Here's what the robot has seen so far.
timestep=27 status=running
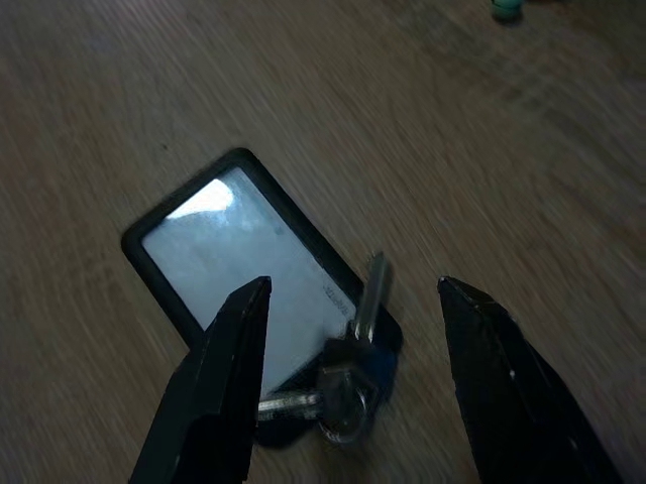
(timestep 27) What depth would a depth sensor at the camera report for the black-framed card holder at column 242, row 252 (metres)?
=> 0.166 meters
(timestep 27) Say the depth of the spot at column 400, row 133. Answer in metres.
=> 0.174 meters
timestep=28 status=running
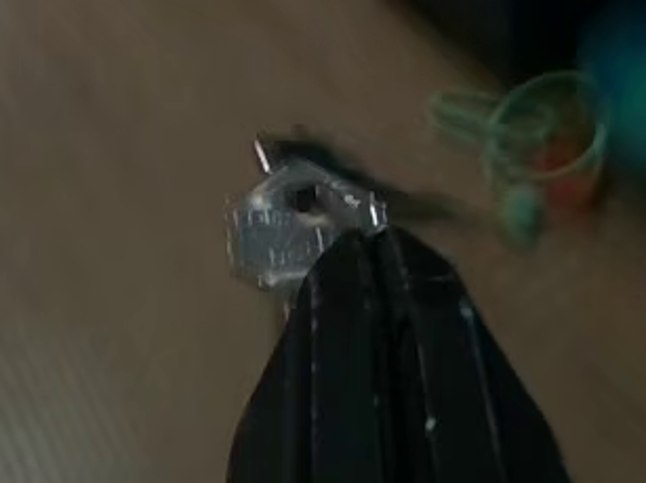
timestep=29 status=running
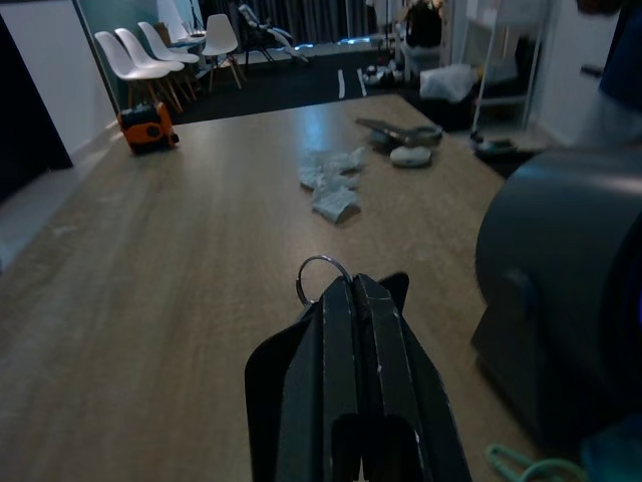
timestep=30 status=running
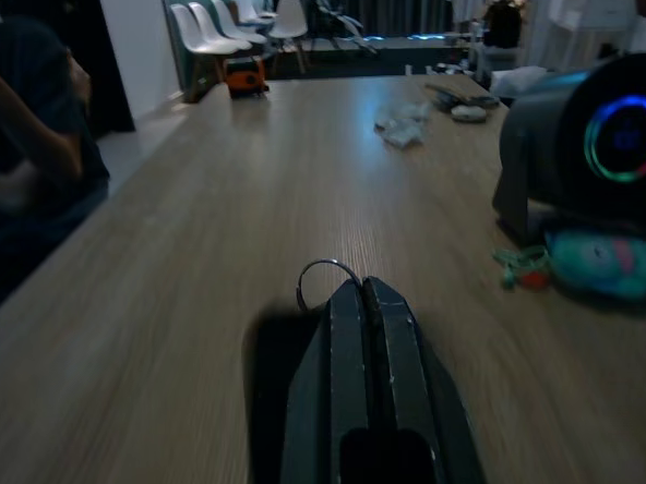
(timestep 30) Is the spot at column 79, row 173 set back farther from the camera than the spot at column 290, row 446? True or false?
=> True
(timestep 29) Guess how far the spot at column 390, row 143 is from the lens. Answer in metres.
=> 0.665 meters
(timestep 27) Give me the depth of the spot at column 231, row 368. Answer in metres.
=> 0.073 meters
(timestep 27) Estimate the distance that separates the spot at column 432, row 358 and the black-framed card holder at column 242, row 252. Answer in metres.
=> 0.084 meters
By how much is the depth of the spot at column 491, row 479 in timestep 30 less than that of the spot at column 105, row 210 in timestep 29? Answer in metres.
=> 0.363 meters
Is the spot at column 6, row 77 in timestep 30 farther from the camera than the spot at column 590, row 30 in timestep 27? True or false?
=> True
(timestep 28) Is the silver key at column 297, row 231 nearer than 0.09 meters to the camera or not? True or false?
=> False
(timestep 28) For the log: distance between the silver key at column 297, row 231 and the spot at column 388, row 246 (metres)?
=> 0.028 meters
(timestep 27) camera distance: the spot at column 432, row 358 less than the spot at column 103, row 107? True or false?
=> True
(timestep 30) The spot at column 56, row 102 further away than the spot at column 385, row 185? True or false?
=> True
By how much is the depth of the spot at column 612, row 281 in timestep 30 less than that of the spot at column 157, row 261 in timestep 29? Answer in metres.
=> 0.131 meters
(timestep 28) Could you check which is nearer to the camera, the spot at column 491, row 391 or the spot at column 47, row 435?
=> The spot at column 491, row 391
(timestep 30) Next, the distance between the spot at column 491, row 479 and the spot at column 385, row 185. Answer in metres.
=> 0.407 meters
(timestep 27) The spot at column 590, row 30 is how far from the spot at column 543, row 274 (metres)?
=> 0.112 meters
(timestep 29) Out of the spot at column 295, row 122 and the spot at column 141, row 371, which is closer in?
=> The spot at column 141, row 371
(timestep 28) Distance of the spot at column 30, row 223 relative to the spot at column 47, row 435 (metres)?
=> 0.069 meters
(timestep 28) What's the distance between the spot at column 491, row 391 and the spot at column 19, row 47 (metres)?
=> 0.269 meters
